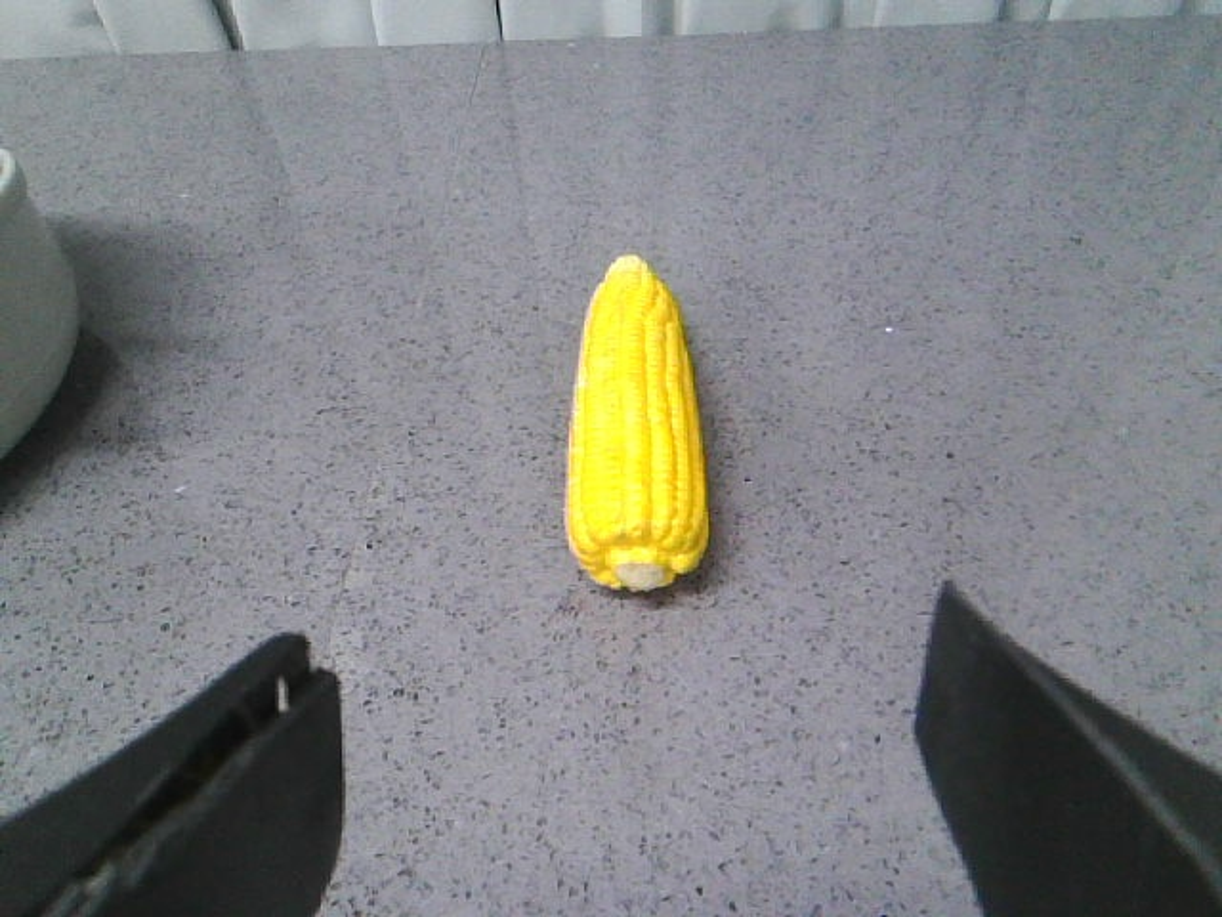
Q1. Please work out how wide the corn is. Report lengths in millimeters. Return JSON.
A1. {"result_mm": 48}

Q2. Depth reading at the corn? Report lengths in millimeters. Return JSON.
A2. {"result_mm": 318}

